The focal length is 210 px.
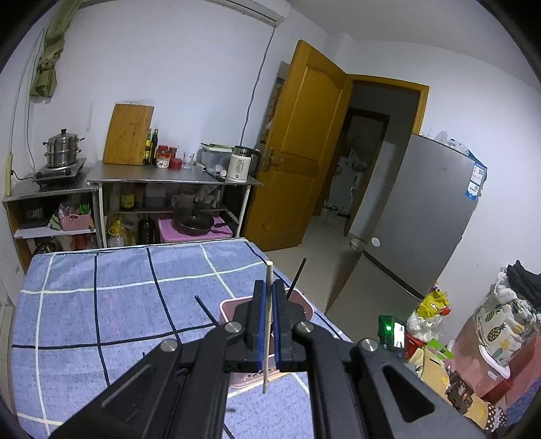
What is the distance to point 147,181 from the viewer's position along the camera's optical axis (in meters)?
1.012

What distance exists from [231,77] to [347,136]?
257.2cm

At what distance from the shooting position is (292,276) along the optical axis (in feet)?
5.996

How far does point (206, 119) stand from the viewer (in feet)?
4.653

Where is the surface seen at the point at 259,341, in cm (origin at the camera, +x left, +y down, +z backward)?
(0.3, 4.3, -7.4)

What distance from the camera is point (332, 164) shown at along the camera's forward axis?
3290 mm

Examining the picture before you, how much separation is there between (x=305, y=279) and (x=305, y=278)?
25 millimetres

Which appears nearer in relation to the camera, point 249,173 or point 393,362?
point 393,362

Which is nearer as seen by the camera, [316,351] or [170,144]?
[316,351]

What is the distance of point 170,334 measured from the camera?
0.336 meters

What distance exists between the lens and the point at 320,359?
2.36 inches

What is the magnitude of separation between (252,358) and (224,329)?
0.017 metres

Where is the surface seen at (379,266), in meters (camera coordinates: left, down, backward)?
(-0.656, 0.200, -1.083)

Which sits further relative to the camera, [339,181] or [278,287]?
[339,181]

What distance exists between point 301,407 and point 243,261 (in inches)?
17.29

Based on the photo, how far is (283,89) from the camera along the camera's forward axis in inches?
50.18

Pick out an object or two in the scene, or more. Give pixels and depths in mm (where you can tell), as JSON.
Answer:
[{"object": "kettle", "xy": [238, 165], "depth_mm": 1316}, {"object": "pink utensil holder", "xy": [229, 306]}, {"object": "grey fridge", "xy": [419, 216], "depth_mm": 875}, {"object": "pale wooden chopstick", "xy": [267, 324]}, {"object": "orange door", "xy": [300, 152], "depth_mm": 1676}]

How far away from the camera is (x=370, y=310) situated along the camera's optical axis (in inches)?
44.38
